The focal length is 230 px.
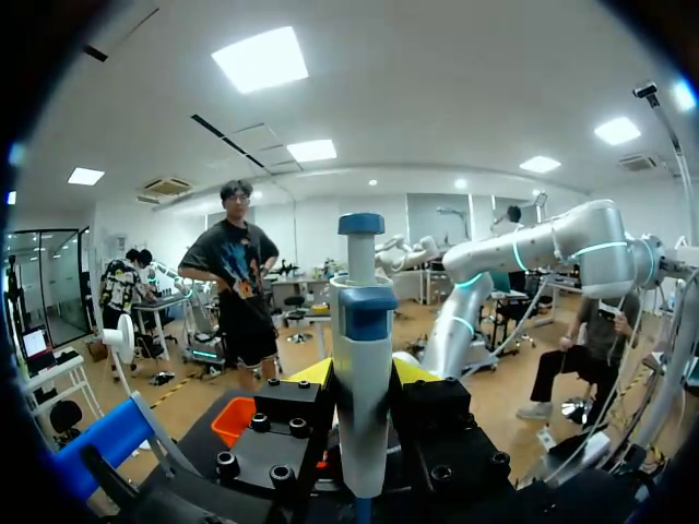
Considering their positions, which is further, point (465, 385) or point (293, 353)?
point (293, 353)

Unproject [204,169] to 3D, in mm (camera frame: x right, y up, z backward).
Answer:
(-2323, 1549, -2635)

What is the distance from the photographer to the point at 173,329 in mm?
3285

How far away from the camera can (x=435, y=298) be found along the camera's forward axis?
186.06 inches

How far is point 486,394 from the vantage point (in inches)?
61.49

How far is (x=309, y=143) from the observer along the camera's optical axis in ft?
8.192

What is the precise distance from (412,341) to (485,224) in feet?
13.062

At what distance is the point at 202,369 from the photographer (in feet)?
6.858

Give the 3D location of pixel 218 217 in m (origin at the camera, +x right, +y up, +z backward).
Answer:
(-3.750, 1.475, -5.210)

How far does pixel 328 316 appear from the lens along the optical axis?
1.715 metres

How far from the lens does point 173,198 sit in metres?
3.379

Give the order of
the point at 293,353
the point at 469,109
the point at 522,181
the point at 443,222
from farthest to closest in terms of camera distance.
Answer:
the point at 443,222 > the point at 522,181 > the point at 293,353 > the point at 469,109

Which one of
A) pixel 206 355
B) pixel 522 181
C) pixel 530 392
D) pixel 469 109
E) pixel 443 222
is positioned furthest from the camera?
pixel 443 222

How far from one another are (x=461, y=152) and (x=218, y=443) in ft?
12.654

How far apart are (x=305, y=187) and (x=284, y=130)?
6.763 feet

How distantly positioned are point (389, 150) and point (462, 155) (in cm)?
117.2

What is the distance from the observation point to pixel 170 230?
4039 mm

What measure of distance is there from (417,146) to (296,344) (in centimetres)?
321.6

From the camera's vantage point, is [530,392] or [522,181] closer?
[530,392]

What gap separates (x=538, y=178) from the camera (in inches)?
136.18

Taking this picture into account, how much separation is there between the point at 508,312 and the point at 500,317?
638mm

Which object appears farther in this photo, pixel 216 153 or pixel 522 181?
pixel 522 181

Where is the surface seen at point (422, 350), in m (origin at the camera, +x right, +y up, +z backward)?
(0.687, -0.866, -2.426)
